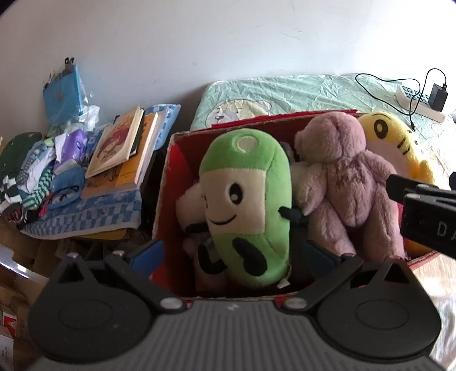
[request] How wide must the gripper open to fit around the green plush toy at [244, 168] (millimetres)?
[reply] 63 mm
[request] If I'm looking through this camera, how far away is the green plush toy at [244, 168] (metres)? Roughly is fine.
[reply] 0.14 m
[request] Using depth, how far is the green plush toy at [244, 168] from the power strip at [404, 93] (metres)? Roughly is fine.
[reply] 0.56 m
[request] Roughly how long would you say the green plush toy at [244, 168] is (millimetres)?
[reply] 119 mm
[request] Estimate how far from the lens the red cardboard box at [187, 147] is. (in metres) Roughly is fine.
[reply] 0.26 m
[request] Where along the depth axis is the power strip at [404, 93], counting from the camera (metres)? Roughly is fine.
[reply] 0.39 m
